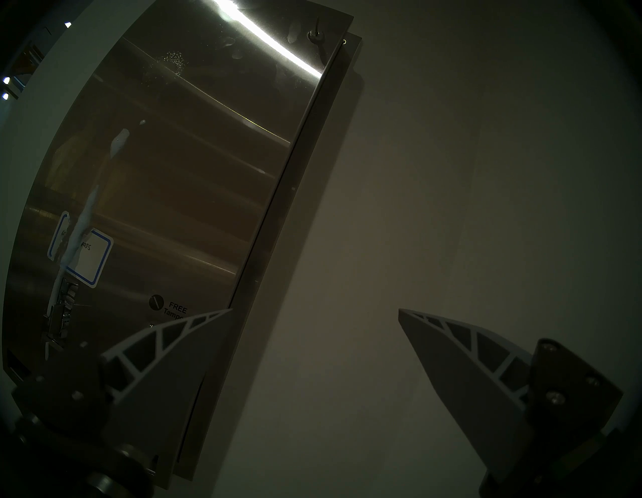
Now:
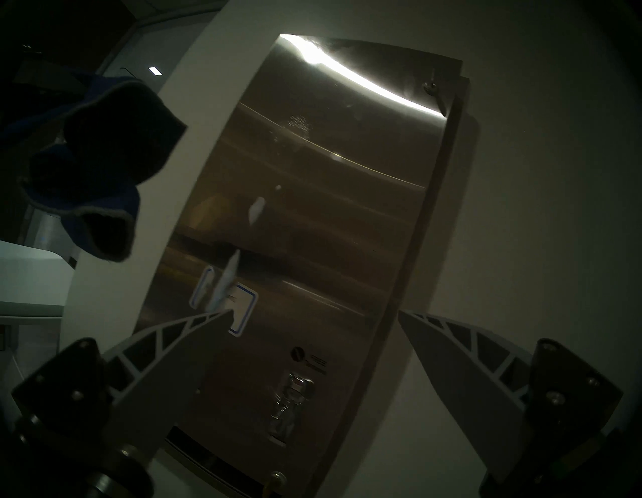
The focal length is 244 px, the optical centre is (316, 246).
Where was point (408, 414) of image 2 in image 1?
[280, 359]
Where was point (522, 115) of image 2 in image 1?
[409, 79]
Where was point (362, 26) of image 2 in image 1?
out of view
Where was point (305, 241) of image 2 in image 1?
[165, 181]
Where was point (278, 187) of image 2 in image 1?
[142, 121]
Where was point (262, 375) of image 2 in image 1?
[121, 327]
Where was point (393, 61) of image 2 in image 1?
[283, 8]
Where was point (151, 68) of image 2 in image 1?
[66, 19]
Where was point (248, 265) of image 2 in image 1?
[104, 208]
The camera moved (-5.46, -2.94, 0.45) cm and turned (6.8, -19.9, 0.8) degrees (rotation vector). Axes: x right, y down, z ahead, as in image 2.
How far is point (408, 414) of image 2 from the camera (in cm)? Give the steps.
Same point in image 1: (280, 359)
Lens distortion: too large to triangulate
Depth: about 27.4 cm
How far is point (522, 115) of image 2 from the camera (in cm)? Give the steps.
Same point in image 1: (409, 79)
Lens distortion: too large to triangulate
Depth: about 31.4 cm
